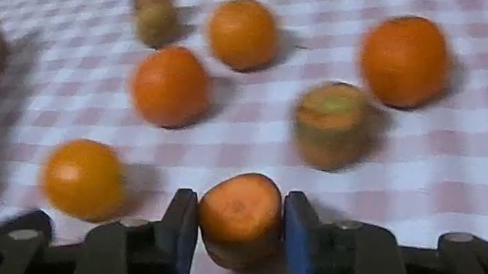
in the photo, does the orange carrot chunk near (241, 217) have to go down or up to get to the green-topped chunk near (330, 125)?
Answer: up
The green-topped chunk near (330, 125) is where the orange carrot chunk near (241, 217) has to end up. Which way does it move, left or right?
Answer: right
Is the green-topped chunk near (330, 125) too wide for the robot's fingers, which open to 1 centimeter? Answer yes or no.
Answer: yes
